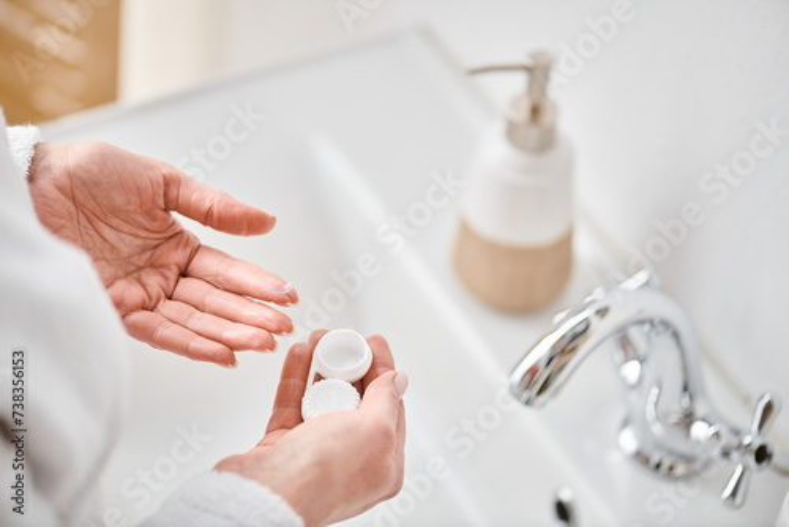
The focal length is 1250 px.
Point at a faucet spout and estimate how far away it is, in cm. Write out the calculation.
Pixel: (602, 330)
Edges: (510, 376), (680, 310)
Size in pixels = √((680 - 510)² + (376 - 310)²) = 182 px
Actual size ≈ 10.2 cm
Distance from the camera = focal length × actual size / size in pixels = 1250 × 10.2 / 182 = 70.1 cm
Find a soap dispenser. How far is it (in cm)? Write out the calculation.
Pixel: (519, 202)
Edges: (507, 310), (535, 54)
Size in pixels = √((535 - 507)² + (310 - 54)²) = 258 px
Actual size ≈ 17.0 cm
Distance from the camera = focal length × actual size / size in pixels = 1250 × 17.0 / 258 = 82.4 cm
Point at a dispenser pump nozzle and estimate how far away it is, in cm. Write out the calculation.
Pixel: (530, 104)
Edges: (529, 56), (534, 150)
Size in pixels = √((534 - 529)² + (150 - 56)²) = 94 px
Actual size ≈ 6.0 cm
Distance from the camera = focal length × actual size / size in pixels = 1250 × 6.0 / 94 = 79.8 cm
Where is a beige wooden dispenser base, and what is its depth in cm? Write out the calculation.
Pixel: (512, 270)
Edges: (455, 262), (568, 276)
Size in pixels = √((568 - 455)² + (276 - 262)²) = 114 px
Actual size ≈ 7.9 cm
Distance from the camera = focal length × actual size / size in pixels = 1250 × 7.9 / 114 = 86.6 cm
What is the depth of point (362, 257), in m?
0.92
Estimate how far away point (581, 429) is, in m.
0.83
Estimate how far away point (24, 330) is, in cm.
55.7
